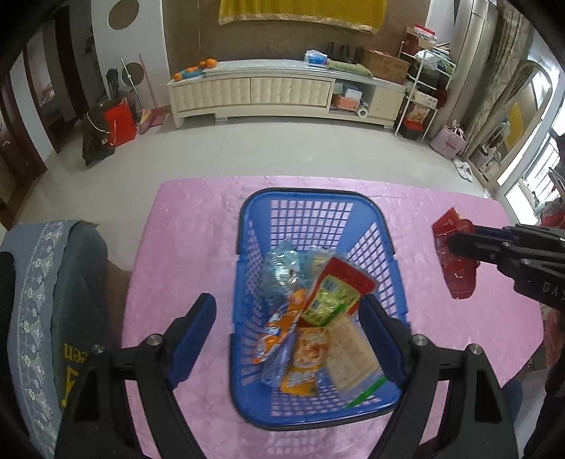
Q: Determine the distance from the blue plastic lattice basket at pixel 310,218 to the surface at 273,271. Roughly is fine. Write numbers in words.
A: eighty-eight millimetres
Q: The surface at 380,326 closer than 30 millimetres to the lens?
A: no
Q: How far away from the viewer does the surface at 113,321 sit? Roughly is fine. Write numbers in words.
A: four hundred thirty-two millimetres
